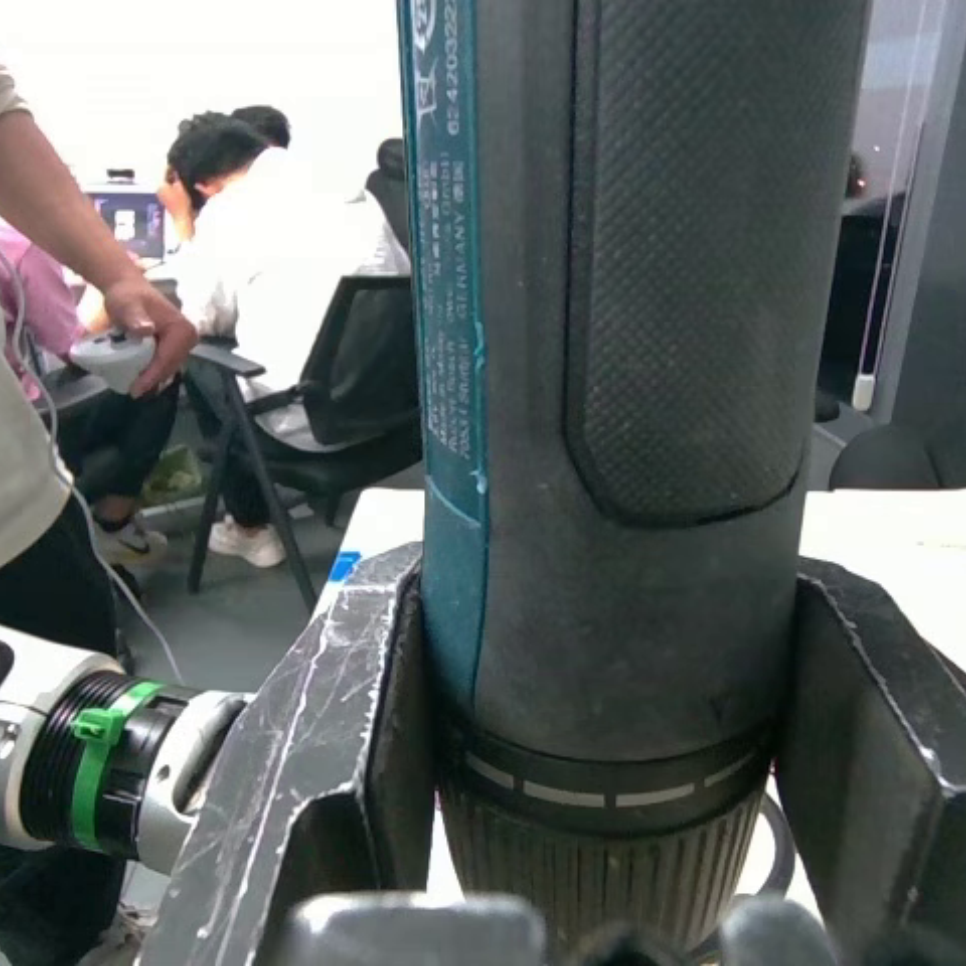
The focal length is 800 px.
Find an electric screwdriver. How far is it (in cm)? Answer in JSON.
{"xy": [642, 151], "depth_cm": 5.5}
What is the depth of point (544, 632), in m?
0.067
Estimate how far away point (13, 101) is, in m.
0.696
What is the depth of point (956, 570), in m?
0.550
